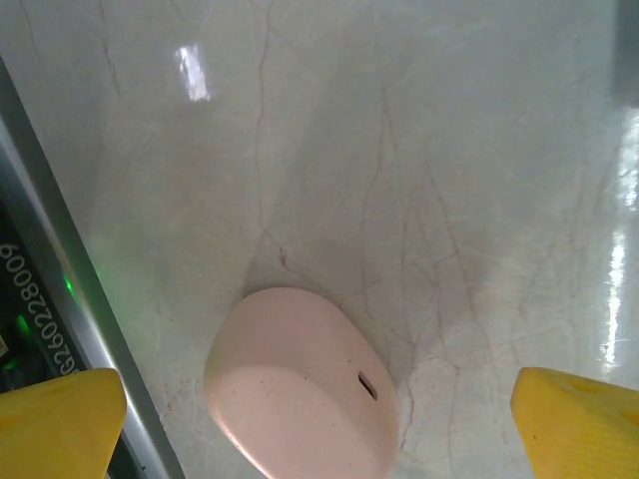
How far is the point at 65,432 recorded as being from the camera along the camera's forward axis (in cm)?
7.2

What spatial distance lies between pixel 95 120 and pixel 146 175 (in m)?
0.017

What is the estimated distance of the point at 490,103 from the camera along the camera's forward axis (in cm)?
8.7

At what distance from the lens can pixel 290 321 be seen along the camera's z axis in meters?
0.097

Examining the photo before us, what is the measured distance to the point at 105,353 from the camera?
12.2 centimetres

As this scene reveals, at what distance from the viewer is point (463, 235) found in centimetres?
9.9

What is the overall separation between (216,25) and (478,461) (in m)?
0.149

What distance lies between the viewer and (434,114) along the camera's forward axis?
0.291ft

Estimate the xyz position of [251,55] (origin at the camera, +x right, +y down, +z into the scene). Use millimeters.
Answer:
(-14, -41, 87)

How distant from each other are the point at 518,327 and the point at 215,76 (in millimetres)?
102

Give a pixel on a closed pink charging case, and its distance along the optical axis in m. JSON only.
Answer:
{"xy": [301, 390], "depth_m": 0.088}

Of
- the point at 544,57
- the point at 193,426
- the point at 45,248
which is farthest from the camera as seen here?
the point at 193,426

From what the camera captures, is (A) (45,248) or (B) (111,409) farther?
(A) (45,248)

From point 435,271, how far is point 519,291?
2.3 cm

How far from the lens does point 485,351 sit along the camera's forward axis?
11.2 centimetres

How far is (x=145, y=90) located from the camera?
9.1 centimetres

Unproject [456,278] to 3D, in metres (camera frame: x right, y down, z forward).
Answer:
(0.038, 0.010, 0.104)

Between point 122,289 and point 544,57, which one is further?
point 122,289
